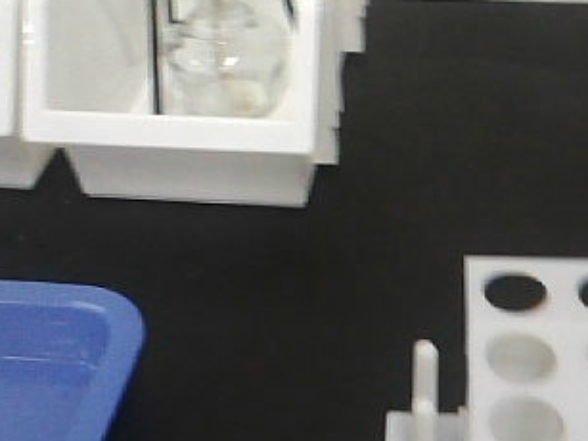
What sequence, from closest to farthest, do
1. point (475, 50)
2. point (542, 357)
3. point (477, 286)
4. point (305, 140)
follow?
point (542, 357) → point (477, 286) → point (305, 140) → point (475, 50)

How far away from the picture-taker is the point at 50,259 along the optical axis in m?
0.53

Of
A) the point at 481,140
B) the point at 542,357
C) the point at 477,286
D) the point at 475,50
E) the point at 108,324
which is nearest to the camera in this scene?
the point at 542,357

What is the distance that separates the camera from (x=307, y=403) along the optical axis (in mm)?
429

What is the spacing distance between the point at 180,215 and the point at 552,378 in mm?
289

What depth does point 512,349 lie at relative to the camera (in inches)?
12.41

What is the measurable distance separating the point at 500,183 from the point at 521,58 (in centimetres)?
14.8

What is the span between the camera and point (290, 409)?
42.8cm

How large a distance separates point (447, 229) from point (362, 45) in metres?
0.21

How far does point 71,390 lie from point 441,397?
169 mm

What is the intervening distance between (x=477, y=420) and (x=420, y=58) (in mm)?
413

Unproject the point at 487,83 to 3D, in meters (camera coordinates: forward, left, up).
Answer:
(0.631, -0.130, 0.092)

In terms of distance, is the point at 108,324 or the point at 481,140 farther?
the point at 481,140

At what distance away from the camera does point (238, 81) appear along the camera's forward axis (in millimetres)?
585

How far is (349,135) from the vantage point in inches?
23.51

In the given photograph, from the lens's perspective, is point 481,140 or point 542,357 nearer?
point 542,357

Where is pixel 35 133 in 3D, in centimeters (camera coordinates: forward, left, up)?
(51.6, 13.4, 4.5)

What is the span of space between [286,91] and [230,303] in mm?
181

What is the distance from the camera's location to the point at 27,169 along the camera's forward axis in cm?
56.8

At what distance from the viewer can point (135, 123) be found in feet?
1.66

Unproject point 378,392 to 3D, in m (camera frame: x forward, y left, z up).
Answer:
(0.430, -0.039, -0.079)

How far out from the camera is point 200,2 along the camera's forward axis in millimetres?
573
